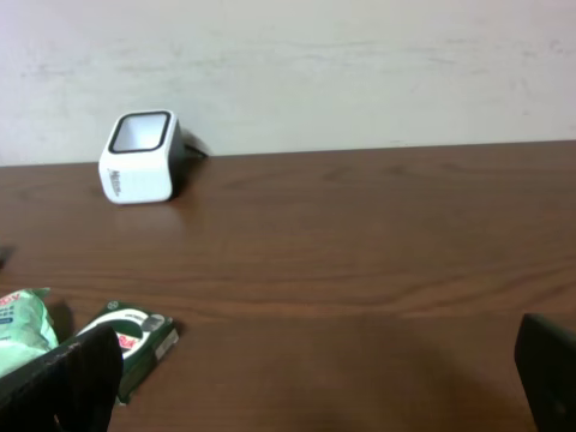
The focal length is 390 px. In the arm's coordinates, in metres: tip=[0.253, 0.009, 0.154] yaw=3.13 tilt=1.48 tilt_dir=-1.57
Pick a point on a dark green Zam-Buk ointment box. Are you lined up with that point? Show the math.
Dark green Zam-Buk ointment box: pixel (147, 331)
Going straight down, the gripper lands: below the image
Offset right in the image ≈ -0.130 m
Offset up in the image ≈ 0.138 m
Image right, in the arm's axes = (cos(yaw), sin(yaw)) = (cos(3.13), sin(3.13)) = (-1.000, 0.012)
Image up, in the arm's axes = (-sin(yaw), cos(yaw)) = (-0.012, -1.000)
Move = offset right · image right + offset up · image up = -0.130 · (-1.000, 0.012) + 0.138 · (-0.012, -1.000) = (0.128, -0.140) m
New position = tip + move = (0.253, 0.009) + (0.128, -0.140) = (0.381, -0.131) m
Distance to move = √(0.128² + (-0.140)²) = 0.190 m
Lined up (within 0.02 m)? 0.190 ≥ 0.02, so no
